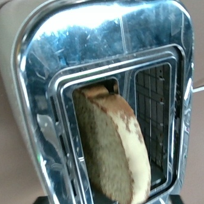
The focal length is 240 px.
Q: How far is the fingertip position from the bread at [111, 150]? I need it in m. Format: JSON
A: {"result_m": 0.037}
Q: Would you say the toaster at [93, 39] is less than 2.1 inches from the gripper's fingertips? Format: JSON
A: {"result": false}
